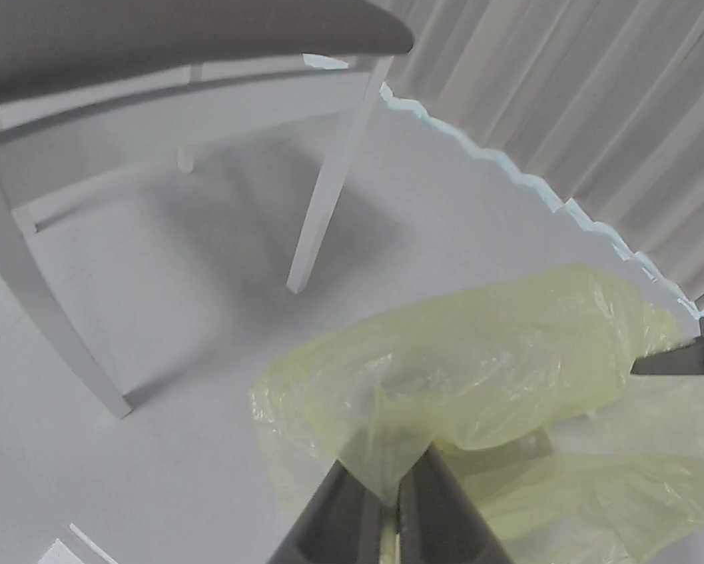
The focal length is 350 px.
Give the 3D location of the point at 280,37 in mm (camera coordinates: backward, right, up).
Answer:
(-177, -46, 146)

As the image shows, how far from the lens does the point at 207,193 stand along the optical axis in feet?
2.195

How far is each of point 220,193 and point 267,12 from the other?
0.550 m

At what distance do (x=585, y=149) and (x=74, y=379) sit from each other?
1510 mm

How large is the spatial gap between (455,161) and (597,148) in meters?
0.535

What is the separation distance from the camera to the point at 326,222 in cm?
47.8

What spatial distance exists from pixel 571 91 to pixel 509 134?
28.5 centimetres

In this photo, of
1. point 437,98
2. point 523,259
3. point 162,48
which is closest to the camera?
point 162,48

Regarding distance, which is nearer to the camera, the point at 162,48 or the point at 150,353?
the point at 162,48

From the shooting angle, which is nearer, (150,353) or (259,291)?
(150,353)

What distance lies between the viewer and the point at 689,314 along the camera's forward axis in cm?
113.0

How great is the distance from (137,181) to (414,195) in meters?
0.673

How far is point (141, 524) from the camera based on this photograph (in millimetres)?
333

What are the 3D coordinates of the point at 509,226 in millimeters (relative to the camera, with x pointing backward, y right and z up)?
(-970, 476, 164)

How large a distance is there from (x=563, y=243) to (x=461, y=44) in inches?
31.57

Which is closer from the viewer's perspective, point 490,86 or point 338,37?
point 338,37

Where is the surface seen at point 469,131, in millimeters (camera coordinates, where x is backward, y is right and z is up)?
(-1212, 452, 583)

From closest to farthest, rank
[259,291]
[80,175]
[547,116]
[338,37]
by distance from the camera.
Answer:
[80,175] < [338,37] < [259,291] < [547,116]

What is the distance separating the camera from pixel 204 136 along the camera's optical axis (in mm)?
219

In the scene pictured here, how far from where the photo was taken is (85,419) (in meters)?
0.377

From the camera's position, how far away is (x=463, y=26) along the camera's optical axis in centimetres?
98.8

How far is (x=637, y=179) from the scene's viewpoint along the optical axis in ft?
3.266

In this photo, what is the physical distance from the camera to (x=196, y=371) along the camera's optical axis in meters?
0.469
